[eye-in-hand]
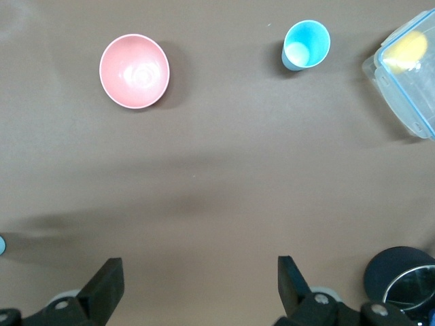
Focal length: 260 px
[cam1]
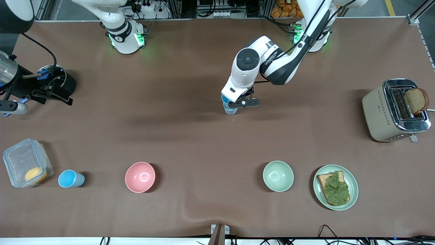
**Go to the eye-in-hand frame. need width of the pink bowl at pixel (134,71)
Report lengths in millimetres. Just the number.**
136

